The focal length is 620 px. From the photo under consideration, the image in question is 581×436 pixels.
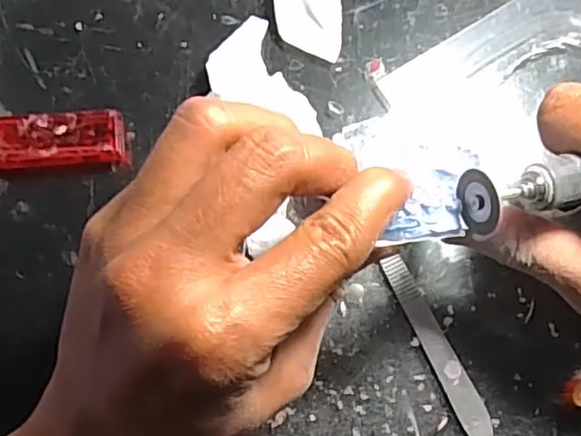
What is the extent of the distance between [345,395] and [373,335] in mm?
29

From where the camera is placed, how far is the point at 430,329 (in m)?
0.27

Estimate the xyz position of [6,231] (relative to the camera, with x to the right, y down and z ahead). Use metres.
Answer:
(-0.130, 0.007, 0.293)

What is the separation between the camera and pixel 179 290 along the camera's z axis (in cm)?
15.8

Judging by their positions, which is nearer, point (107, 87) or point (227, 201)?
point (227, 201)

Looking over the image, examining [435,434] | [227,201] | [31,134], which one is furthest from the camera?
[31,134]

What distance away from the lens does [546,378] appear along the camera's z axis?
265 millimetres

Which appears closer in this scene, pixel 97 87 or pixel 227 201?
pixel 227 201

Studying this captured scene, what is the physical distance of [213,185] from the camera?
16.4 cm

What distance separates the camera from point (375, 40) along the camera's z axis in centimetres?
30.9

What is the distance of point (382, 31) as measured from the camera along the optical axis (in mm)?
310

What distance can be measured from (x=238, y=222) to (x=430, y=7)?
0.645 ft

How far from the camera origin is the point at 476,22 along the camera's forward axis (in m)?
0.31

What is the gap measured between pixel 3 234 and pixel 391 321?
0.596ft

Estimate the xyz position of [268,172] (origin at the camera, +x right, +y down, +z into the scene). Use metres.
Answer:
(-0.005, -0.011, 0.166)

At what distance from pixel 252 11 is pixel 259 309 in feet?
0.66

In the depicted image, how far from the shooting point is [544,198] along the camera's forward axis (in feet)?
0.67

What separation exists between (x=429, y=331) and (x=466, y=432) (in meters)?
0.05

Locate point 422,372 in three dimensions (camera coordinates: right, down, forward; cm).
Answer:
(5.9, 6.9, 26.8)

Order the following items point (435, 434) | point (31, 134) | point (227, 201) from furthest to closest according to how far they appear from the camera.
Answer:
point (31, 134) → point (435, 434) → point (227, 201)

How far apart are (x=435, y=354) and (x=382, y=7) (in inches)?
6.67

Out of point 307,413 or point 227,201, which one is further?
point 307,413

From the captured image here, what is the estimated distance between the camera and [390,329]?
0.27 metres
